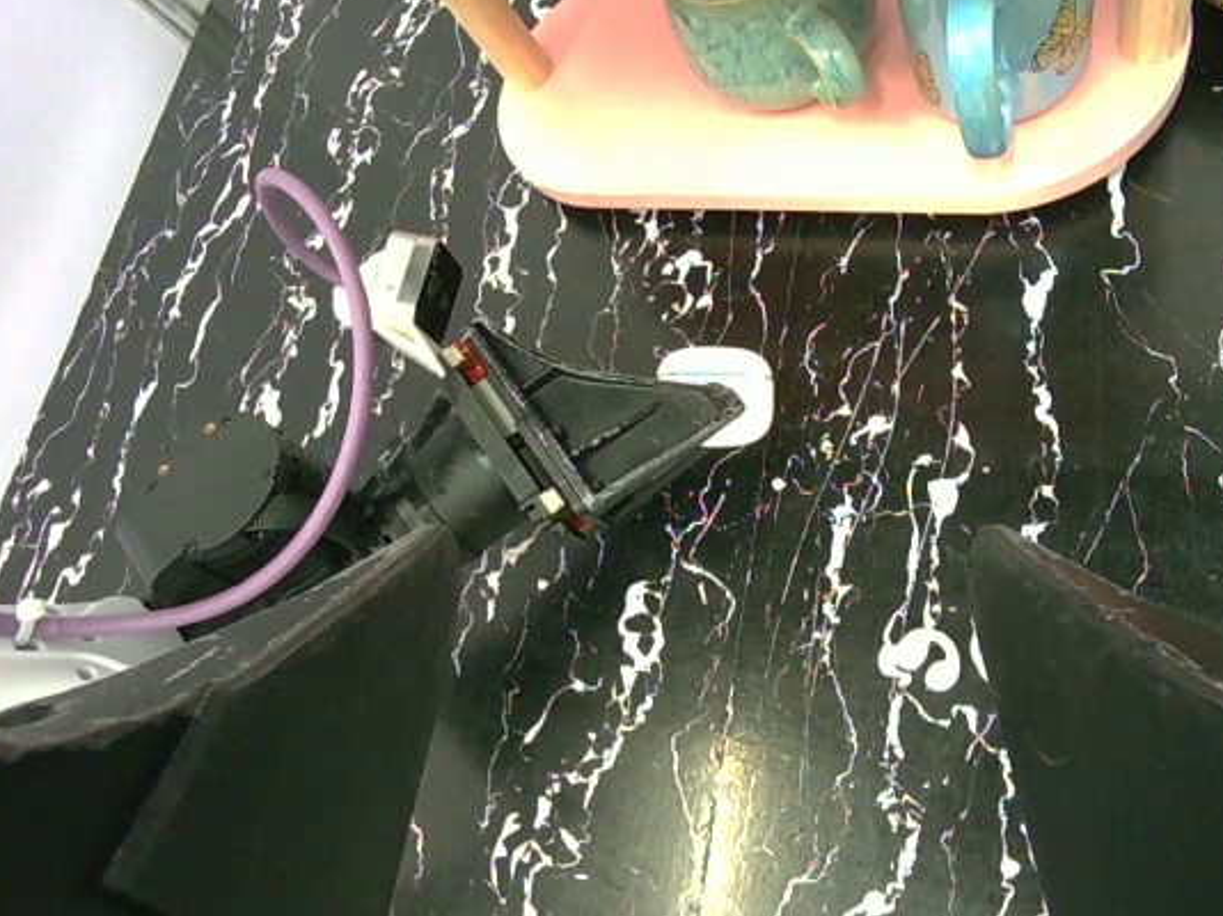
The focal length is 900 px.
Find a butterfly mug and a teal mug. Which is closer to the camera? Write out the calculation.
Butterfly mug: pixel (995, 3), depth ~ 34.3 cm
Teal mug: pixel (770, 30), depth ~ 42.2 cm
Compare the depths: 34.3 < 42.2
Closer to the camera: butterfly mug
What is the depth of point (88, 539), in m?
0.611
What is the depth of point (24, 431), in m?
0.678
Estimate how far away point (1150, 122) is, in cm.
41.4
